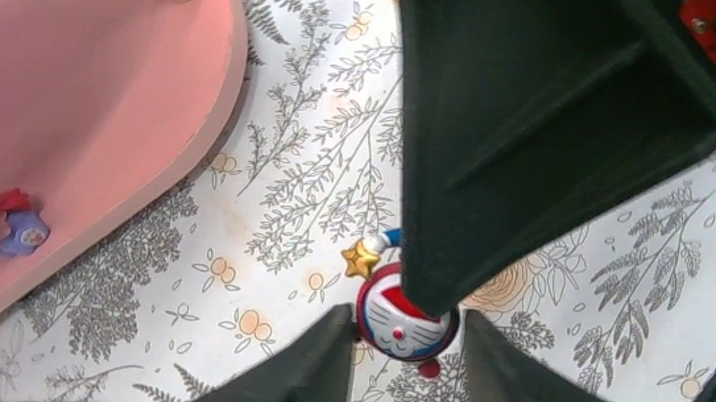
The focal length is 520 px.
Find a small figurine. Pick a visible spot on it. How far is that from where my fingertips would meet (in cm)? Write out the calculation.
Where the fingertips would meet: pixel (406, 320), depth ~ 14.9 cm
Small figurine: pixel (24, 232), depth ~ 26.4 cm
Forward = object depth - fingertip depth = 26.4 - 14.9 = 11.5 cm
Right of the fingertips ~ -19.8 cm
Down from the fingertips ~ -3.1 cm
Total distance = sqrt(forward**2 + right**2 + down**2) = sqrt(11.5**2 + (-19.8)**2 + (-3.1)**2) = 23.1 cm
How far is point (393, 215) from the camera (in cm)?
26.6
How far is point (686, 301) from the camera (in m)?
0.231
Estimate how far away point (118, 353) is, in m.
0.289
